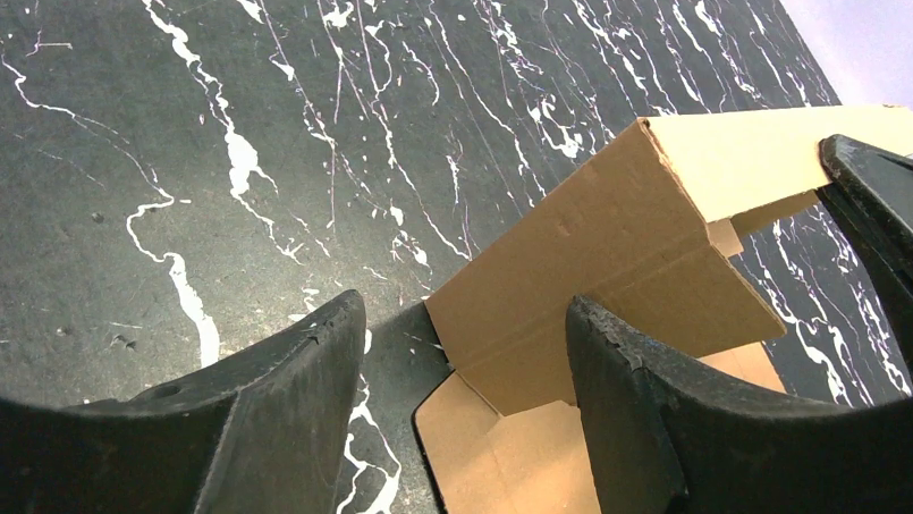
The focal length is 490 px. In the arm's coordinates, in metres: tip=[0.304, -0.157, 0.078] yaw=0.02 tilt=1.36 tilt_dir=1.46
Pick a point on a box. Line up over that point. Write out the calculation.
Box: pixel (626, 241)
Spot straight below the gripper: (384, 350)
Offset right in the picture ≈ 0.023 m
Offset up in the picture ≈ 0.009 m
Picture right, in the arm's axes = (cos(yaw), sin(yaw)) = (cos(0.02), sin(0.02)) = (1.000, 0.020)
Picture up, in the arm's axes = (-sin(yaw), cos(yaw)) = (-0.020, 1.000)
Move = offset right · picture right + offset up · picture up = 0.023 · (1.000, 0.020) + 0.009 · (-0.020, 1.000) = (0.023, 0.009) m
Goal = tip + move = (0.304, -0.157) + (0.023, 0.009) = (0.327, -0.148) m
Distance to move = √(0.023² + 0.009²) = 0.025 m
Lined up before moving (within 0.02 m)? 0.025 ≥ 0.02, so no
